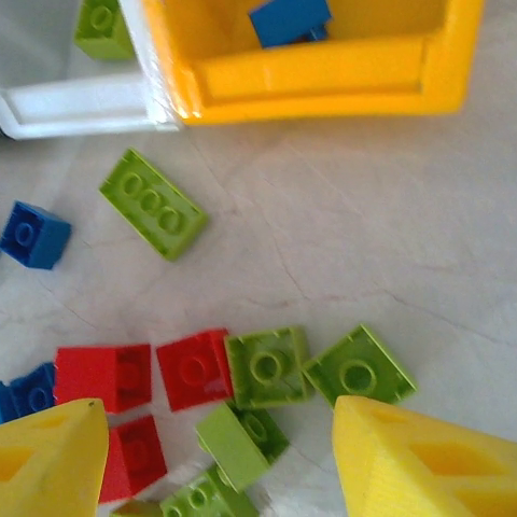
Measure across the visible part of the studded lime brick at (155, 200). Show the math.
Real size ≈ 3.2 cm
Edge pixels: (133, 225), (171, 183)
Size in pixels = √((171 - 133)² + (225 - 183)²) = 57 px
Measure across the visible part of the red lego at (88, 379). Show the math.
Real size ≈ 4.8 cm
Edge pixels: (55, 380), (149, 378)
Size in pixels = √((149 - 55)² + (380 - 378)²) = 94 px
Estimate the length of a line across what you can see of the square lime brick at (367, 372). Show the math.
Real size ≈ 3.1 cm
Edge pixels: (327, 400), (392, 355)
Size in pixels = √((392 - 327)² + (400 - 355)²) = 79 px
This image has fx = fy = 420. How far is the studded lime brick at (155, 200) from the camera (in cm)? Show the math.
Depth = focal length × real size / size in pixels = 420 × 3.2 / 57 = 23.6 cm
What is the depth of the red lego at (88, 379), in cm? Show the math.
Depth = focal length × real size / size in pixels = 420 × 4.8 / 94 = 21.4 cm
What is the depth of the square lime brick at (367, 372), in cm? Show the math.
Depth = focal length × real size / size in pixels = 420 × 3.1 / 79 = 16.5 cm
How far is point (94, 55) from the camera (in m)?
0.26
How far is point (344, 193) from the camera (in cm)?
19.7
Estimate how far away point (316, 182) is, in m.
0.20
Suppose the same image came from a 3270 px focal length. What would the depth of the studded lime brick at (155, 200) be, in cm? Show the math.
Depth = focal length × real size / size in pixels = 3270 × 3.2 / 57 = 183.6 cm
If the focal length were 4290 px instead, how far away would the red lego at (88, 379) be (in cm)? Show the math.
Depth = focal length × real size / size in pixels = 4290 × 4.8 / 94 = 219.1 cm
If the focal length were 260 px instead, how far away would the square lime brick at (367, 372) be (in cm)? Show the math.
Depth = focal length × real size / size in pixels = 260 × 3.1 / 79 = 10.2 cm
